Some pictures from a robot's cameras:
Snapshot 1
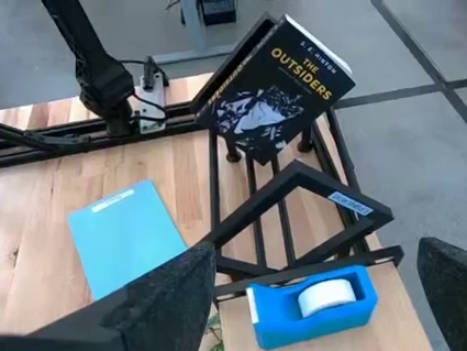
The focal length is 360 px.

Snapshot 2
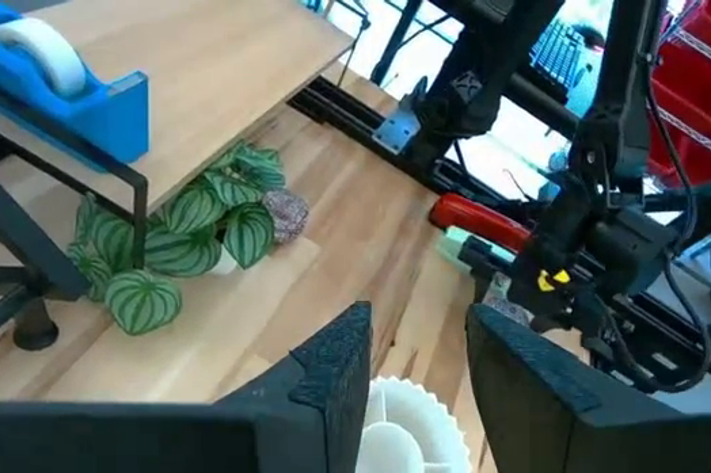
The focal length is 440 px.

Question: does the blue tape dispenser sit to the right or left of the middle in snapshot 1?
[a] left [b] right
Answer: [b] right

